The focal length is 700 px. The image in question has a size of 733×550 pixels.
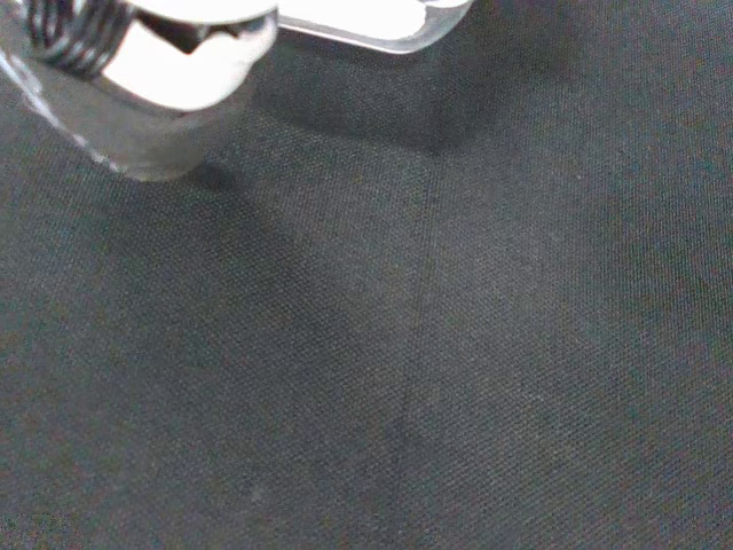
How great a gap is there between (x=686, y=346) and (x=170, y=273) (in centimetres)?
9.7

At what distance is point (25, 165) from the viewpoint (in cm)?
12.7

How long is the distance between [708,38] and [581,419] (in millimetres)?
103

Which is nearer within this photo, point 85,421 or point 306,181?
point 85,421

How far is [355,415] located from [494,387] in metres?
0.025

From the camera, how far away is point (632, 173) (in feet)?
0.486

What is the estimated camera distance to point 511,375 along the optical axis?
126mm

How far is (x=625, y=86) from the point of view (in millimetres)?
158

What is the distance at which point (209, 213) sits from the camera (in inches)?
5.07

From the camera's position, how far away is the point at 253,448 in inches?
4.46

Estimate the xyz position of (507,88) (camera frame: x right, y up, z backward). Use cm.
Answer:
(3.0, 4.1, -15.2)

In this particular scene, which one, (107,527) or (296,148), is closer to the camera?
(107,527)

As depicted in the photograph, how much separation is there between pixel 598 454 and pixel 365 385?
0.138 feet

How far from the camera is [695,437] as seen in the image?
127mm

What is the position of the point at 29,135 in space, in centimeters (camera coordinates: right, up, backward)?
(-6.2, 2.6, -12.9)

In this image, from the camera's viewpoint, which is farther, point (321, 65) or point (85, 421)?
point (321, 65)

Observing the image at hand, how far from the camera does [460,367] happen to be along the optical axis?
125 millimetres

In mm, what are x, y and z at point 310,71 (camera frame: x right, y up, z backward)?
(-12, 42, -145)

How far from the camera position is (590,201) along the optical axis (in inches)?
5.66

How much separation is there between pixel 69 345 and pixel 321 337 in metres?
0.041
